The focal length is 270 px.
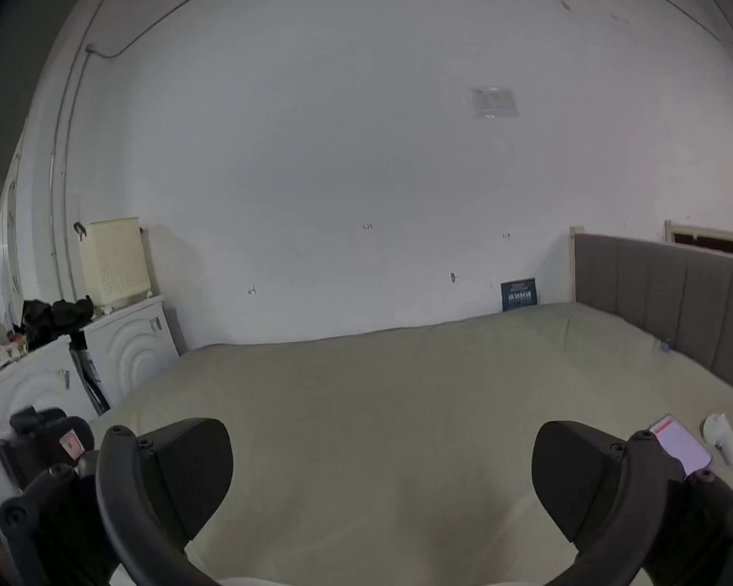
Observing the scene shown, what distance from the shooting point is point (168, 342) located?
4.239 feet

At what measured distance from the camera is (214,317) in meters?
1.383

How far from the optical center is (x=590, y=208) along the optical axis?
0.972 m

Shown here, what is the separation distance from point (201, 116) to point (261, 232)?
813 millimetres

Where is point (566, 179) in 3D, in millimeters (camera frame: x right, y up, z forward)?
(934, 540, 968)

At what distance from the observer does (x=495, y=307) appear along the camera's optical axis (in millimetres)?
1155

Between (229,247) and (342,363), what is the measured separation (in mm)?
850

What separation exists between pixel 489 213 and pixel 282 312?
1.078 m

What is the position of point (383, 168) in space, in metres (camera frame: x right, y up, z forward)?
(0.067, 0.539, 1.089)

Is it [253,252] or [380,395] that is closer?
[380,395]

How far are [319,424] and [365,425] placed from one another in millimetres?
120

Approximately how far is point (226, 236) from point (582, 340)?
1.573 metres

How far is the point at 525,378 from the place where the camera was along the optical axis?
596 millimetres

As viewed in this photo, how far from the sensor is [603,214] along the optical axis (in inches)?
37.90

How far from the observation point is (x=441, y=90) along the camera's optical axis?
3.170ft

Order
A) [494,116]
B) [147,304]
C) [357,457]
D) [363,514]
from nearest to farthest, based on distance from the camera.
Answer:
[363,514], [357,457], [494,116], [147,304]

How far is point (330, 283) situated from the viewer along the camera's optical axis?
1236 millimetres

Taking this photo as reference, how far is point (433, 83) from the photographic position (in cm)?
96.3

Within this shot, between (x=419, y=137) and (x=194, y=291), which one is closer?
(x=419, y=137)

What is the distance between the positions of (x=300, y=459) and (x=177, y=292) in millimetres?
1389

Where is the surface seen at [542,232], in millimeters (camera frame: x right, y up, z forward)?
(802, 280, 1047)

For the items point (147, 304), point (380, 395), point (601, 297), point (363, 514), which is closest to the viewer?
point (363, 514)

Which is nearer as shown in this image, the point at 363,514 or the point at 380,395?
the point at 363,514
